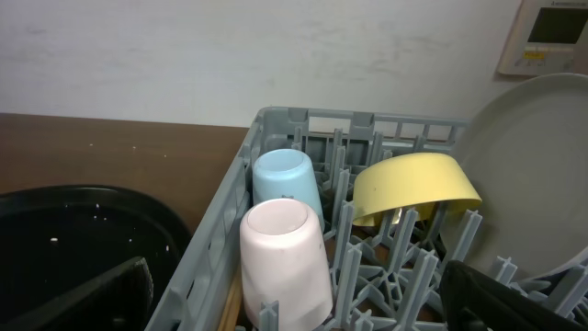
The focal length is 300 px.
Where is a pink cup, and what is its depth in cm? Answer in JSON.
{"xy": [286, 257], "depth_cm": 19.2}
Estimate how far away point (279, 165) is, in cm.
28.6
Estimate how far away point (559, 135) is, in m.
0.257
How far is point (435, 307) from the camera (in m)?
0.264
